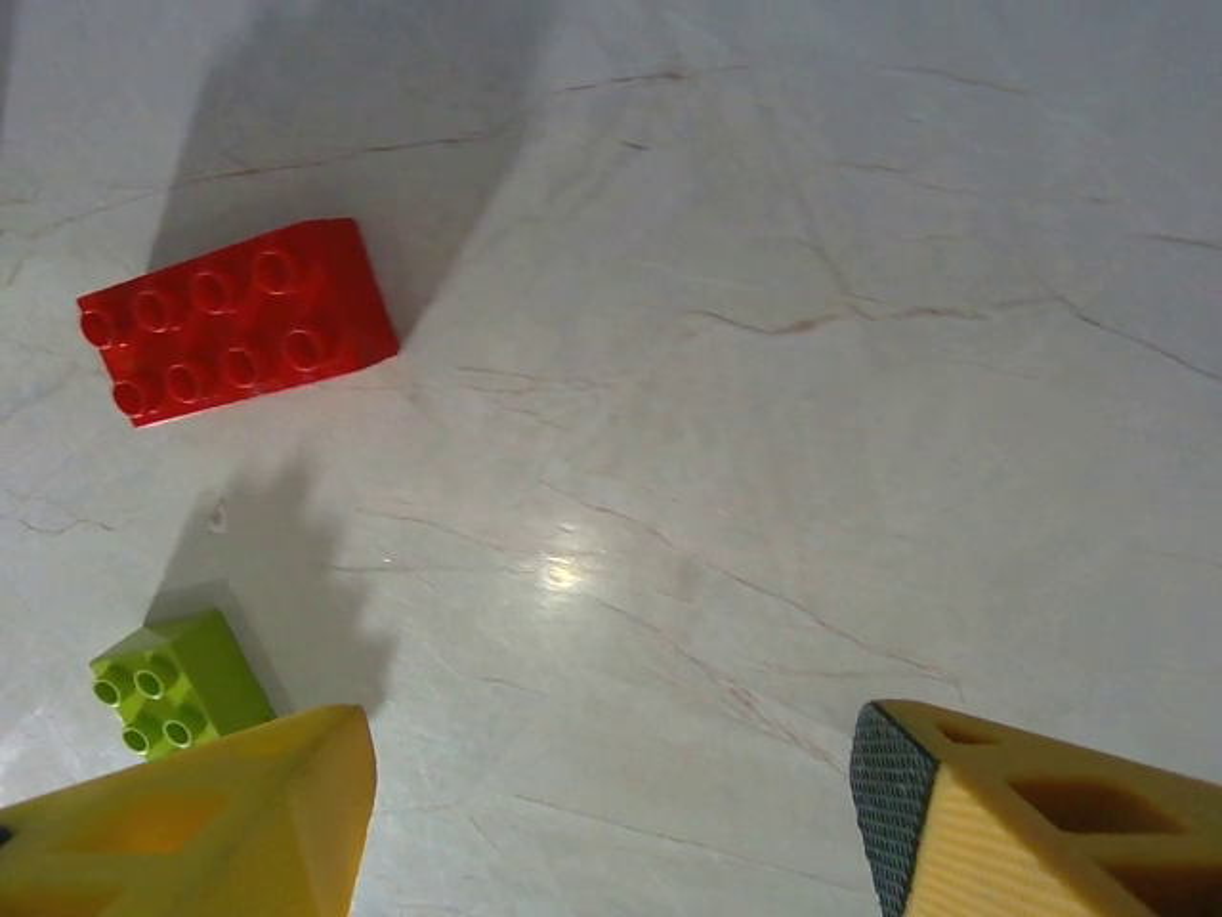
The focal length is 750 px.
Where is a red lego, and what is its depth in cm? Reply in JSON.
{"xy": [237, 319], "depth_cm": 15.8}
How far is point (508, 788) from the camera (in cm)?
21.1
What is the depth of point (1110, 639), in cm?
15.8
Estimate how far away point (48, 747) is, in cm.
25.3
